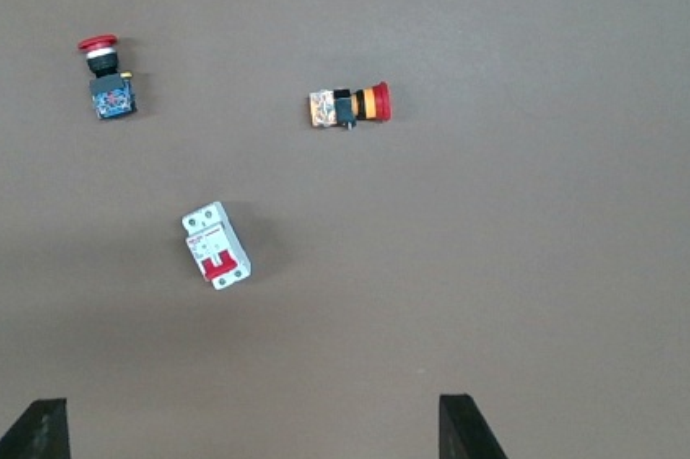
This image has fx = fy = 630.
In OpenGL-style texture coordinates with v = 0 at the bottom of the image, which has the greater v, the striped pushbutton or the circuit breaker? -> the striped pushbutton
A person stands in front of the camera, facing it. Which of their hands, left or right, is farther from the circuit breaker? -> left
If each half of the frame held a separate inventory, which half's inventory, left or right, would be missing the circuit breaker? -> right
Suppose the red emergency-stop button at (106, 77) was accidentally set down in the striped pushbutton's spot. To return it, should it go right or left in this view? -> left
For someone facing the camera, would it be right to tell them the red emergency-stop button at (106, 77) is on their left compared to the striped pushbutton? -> no
